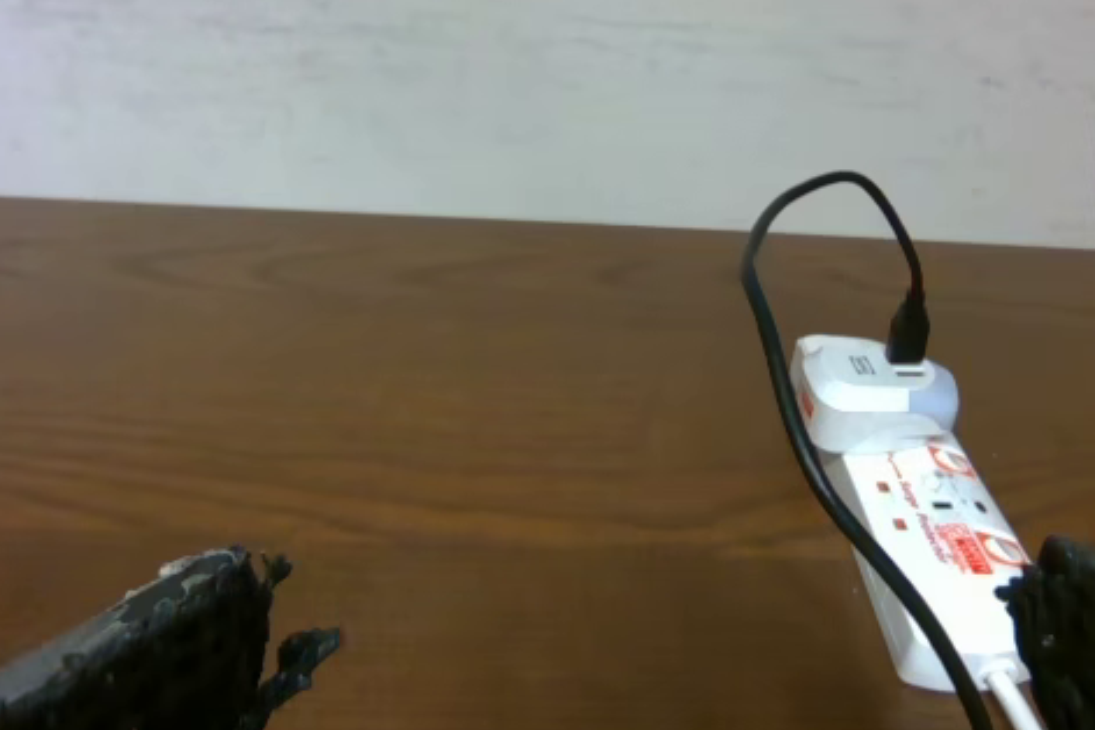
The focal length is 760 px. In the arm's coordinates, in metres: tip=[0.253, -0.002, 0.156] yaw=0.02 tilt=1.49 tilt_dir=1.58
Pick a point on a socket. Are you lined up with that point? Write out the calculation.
Socket: at (940, 531)
Where the gripper would land, going straight down: below the image
Gap right in the image ≈ 0.128 m
Gap up in the image ≈ 0.161 m
Image right, in the arm's axes = (cos(yaw), sin(yaw)) = (cos(0.02), sin(0.02)) = (1.000, 0.020)
Image up, in the arm's axes = (-sin(yaw), cos(yaw)) = (-0.020, 1.000)
Move = gap right * image right + gap up * image up = 0.128 * (1.000, 0.020) + 0.161 * (-0.020, 1.000) = (0.125, 0.164) m
Goal = tip + move = (0.253, -0.002) + (0.125, 0.164) = (0.378, 0.162) m
Length of the move = sqrt(0.125^2 + 0.164^2) = 0.206 m
Lined up (within 0.02 m)? 0.206 >= 0.02, so no
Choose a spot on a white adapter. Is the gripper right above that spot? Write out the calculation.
White adapter: at (870, 380)
Where the gripper would land, going straight down: below the image
Gap right in the image ≈ 0.109 m
Gap up in the image ≈ 0.220 m
Image right, in the arm's axes = (cos(yaw), sin(yaw)) = (cos(0.02), sin(0.02)) = (1.000, 0.020)
Image up, in the arm's axes = (-sin(yaw), cos(yaw)) = (-0.020, 1.000)
Move = gap right * image right + gap up * image up = 0.109 * (1.000, 0.020) + 0.220 * (-0.020, 1.000) = (0.105, 0.222) m
Goal = tip + move = (0.253, -0.002) + (0.105, 0.222) = (0.358, 0.220) m
Length of the move = sqrt(0.105^2 + 0.222^2) = 0.246 m
Lined up (within 0.02 m)? 0.246 >= 0.02, so no
